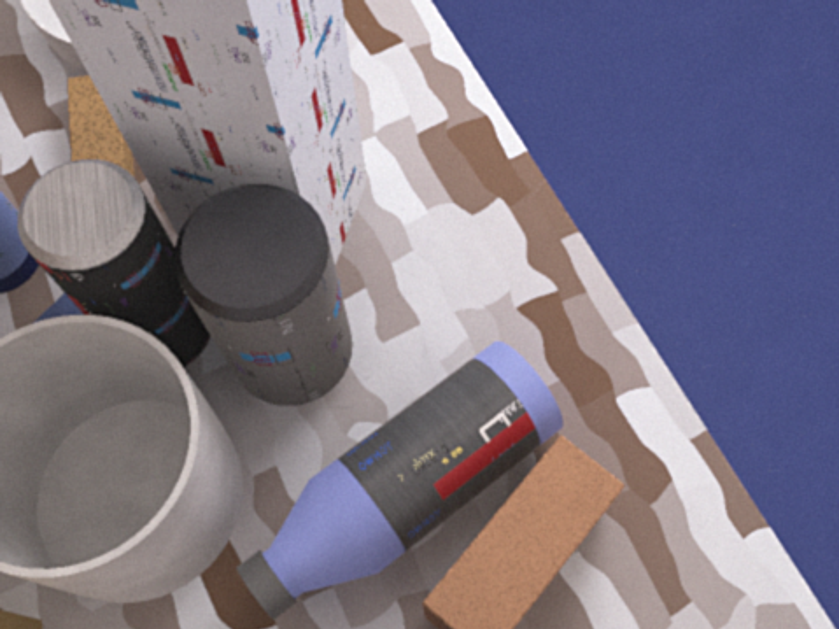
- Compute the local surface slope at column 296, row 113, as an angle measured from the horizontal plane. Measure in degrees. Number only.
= 90
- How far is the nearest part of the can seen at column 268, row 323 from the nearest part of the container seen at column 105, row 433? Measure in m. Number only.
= 0.020
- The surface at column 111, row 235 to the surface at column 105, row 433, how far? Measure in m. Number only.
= 0.145
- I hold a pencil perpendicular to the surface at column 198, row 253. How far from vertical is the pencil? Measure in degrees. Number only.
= 0
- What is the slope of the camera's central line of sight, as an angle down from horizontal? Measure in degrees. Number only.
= 66
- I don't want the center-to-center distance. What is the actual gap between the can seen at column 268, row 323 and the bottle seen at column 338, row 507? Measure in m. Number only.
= 0.040
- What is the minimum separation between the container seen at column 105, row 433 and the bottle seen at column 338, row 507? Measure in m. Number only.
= 0.018
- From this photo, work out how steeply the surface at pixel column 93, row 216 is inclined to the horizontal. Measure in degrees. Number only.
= 0
